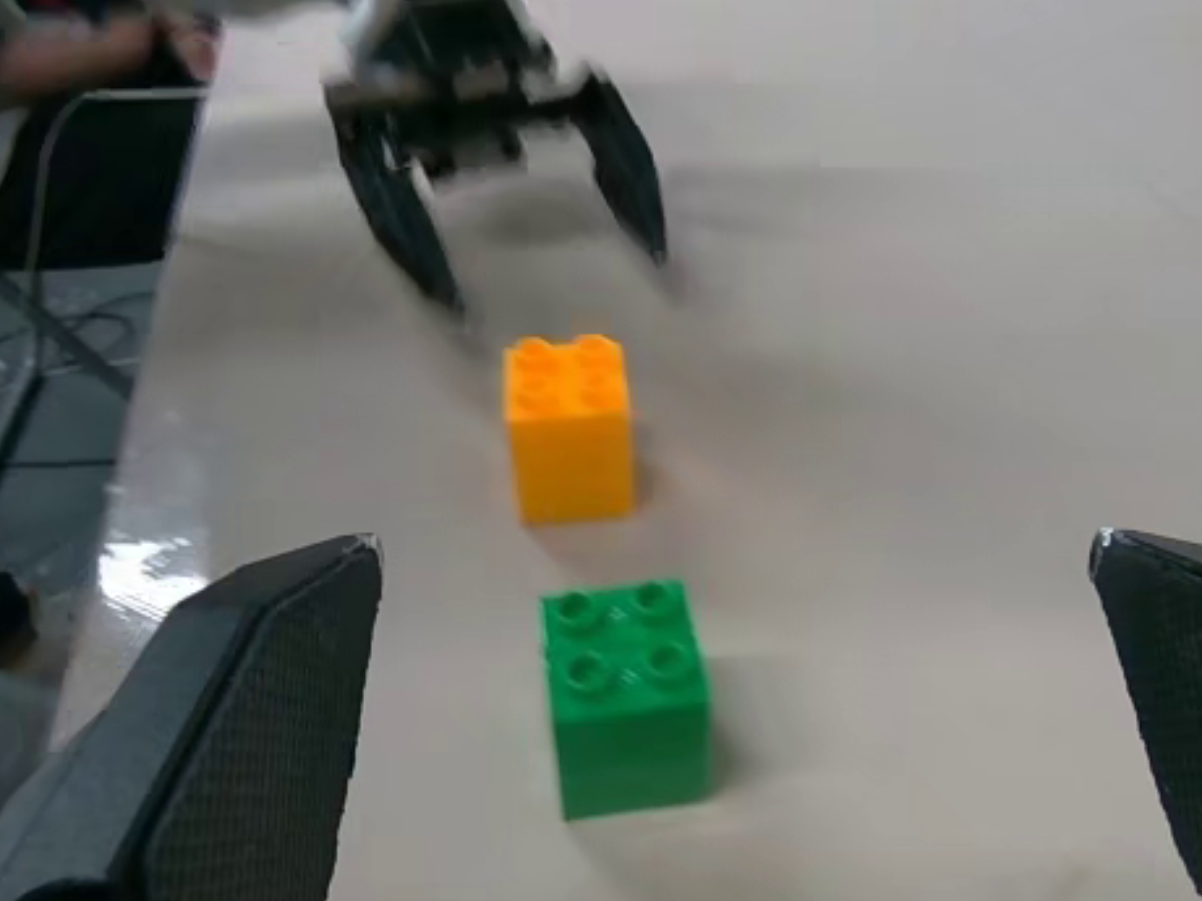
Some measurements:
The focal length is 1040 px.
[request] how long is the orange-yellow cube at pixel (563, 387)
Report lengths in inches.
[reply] 1.8 inches.
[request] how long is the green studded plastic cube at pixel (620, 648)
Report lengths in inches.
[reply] 1.8 inches.
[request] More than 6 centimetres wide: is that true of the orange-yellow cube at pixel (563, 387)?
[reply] No.
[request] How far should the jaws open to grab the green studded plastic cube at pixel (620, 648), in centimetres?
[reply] 2.9 centimetres.
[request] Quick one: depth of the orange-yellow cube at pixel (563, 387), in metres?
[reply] 0.261 metres.
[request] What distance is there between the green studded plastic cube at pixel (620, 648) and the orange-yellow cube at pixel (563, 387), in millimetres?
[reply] 83 millimetres.
